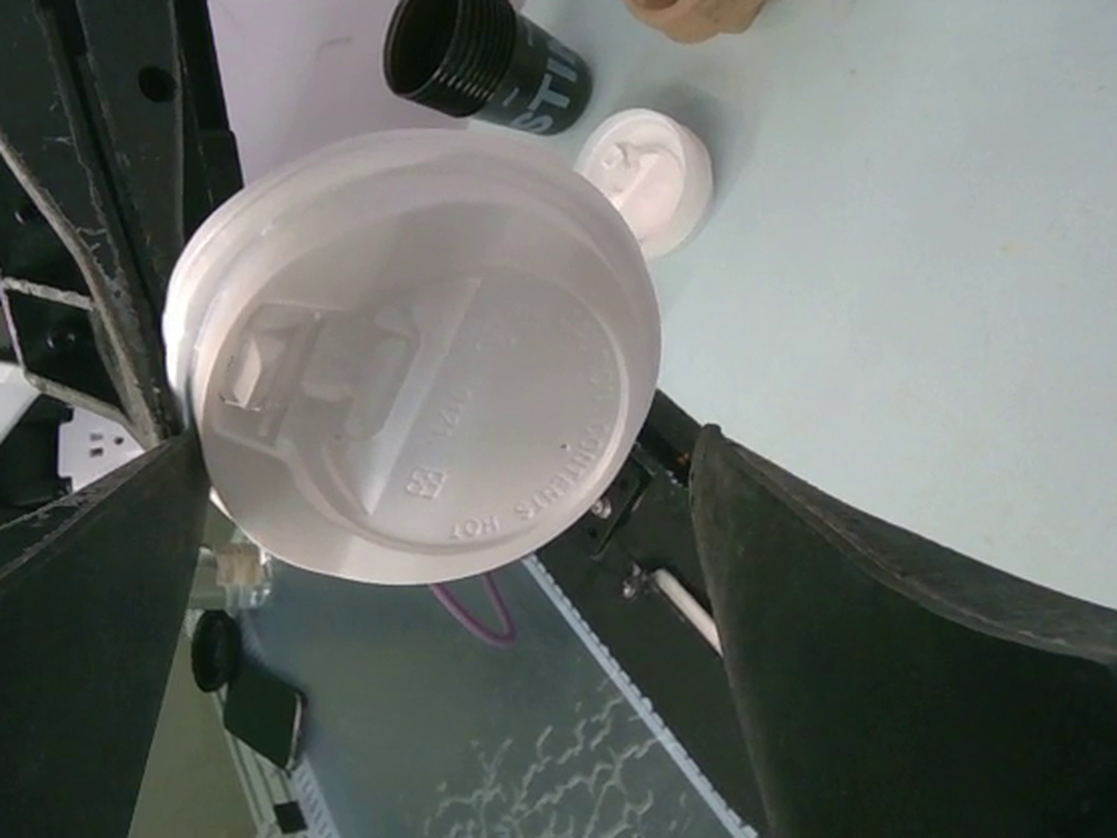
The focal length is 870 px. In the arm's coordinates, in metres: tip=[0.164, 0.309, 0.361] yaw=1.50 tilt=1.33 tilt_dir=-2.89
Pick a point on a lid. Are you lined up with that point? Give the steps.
Lid: at (414, 314)
Going straight down, the gripper lands at: (1111, 538)
Offset right in the picture ≈ 0.013 m (as if seen from straight overhead; perspective puts the point's pixel left of the landing spot)
Offset up in the picture ≈ 0.018 m
Picture right, in the arm's axes = (cos(yaw), sin(yaw)) = (cos(1.50), sin(1.50)) = (0.071, 0.997)
Picture up, in the arm's axes = (-sin(yaw), cos(yaw)) = (-0.997, 0.071)
Move = offset right × picture right + offset up × picture up = 0.013 × (0.071, 0.997) + 0.018 × (-0.997, 0.071) = (-0.017, 0.014) m
New position = tip + move = (0.164, 0.309) + (-0.017, 0.014) = (0.147, 0.323) m
Length of the move = √((-0.017)² + 0.014²) = 0.022 m
Lined up (within 0.02 m)? 0.022 ≥ 0.02, so no
